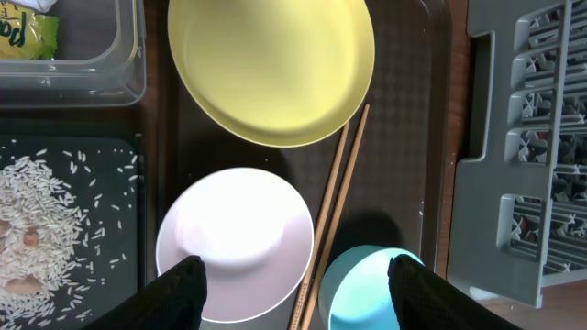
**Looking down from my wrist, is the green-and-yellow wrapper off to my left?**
yes

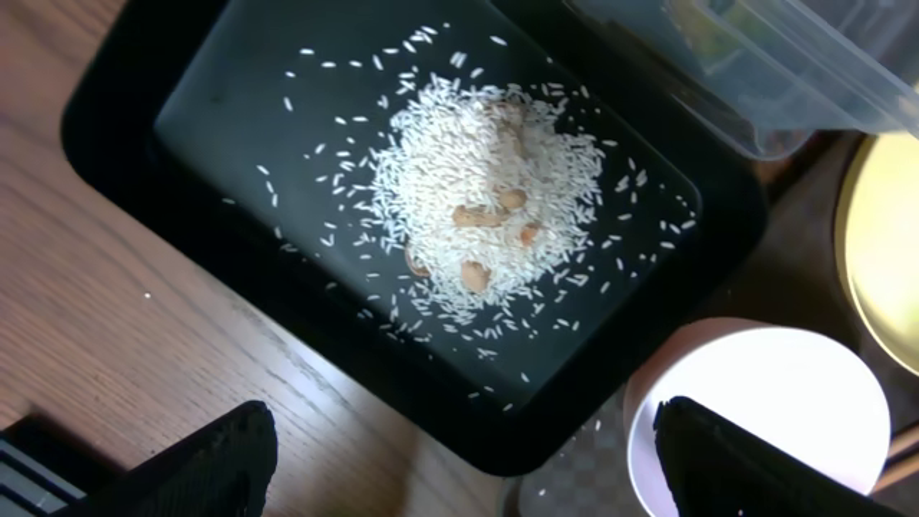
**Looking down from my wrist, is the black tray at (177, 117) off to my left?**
yes

